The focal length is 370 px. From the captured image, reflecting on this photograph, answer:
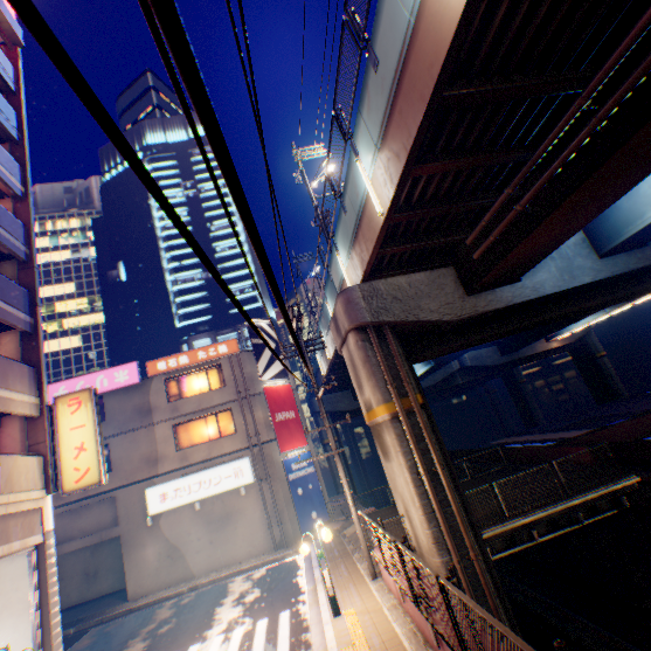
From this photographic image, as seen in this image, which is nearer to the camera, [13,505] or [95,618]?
[13,505]

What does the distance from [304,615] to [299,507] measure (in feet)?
35.4

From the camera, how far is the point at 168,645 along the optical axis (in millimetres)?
12480

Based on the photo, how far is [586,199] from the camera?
904cm

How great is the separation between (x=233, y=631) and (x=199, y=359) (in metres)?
15.1

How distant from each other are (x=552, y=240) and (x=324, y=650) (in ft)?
40.8

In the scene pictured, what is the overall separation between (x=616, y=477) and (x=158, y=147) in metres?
73.2

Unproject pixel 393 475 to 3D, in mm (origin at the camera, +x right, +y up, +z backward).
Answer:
(2352, -5276, -13342)

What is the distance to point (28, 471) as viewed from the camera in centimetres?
1135

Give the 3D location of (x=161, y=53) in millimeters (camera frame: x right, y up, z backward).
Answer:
(-722, 1196, -1606)

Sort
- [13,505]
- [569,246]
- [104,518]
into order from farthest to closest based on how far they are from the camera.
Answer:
[104,518], [569,246], [13,505]

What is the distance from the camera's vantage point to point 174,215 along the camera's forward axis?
129 centimetres

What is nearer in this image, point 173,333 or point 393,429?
point 393,429

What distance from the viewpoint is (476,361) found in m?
40.5

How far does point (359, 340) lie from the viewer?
43.4 ft

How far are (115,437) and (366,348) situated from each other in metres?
17.8

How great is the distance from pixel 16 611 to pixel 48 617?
94cm

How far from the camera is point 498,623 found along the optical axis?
3.81 m

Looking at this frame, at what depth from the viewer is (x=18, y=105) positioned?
17.2 m

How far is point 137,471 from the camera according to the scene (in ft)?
70.7

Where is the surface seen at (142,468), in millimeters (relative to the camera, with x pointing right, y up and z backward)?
(-10910, -8438, -21625)

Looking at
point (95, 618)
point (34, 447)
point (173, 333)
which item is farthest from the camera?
point (173, 333)
